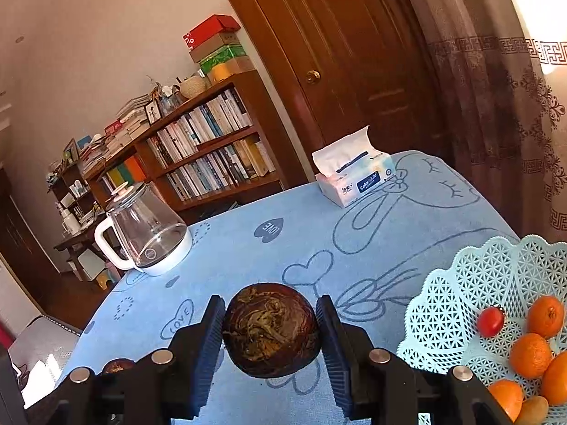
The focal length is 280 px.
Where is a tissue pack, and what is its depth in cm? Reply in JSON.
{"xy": [352, 167], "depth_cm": 47.3}
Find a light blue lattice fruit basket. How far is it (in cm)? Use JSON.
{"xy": [505, 274], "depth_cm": 19.6}
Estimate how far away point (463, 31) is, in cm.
52.8
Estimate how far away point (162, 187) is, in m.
1.75
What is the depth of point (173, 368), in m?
0.07
